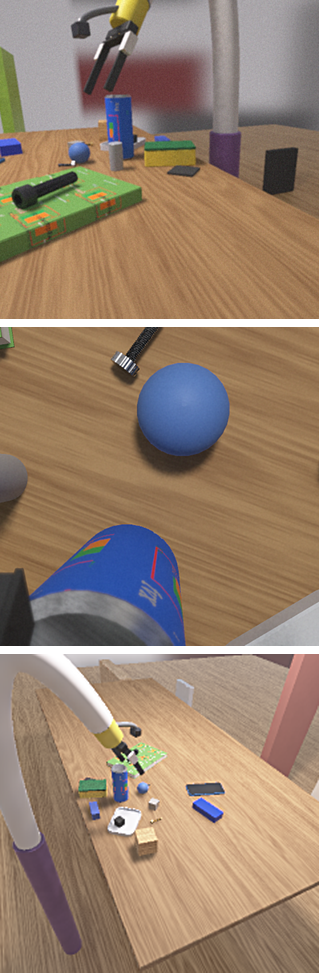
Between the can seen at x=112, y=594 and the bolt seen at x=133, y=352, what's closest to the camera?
the can
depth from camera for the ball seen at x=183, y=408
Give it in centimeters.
19.3 cm
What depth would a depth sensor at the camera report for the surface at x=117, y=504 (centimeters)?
23.9 cm
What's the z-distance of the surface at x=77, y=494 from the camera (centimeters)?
23.9 cm
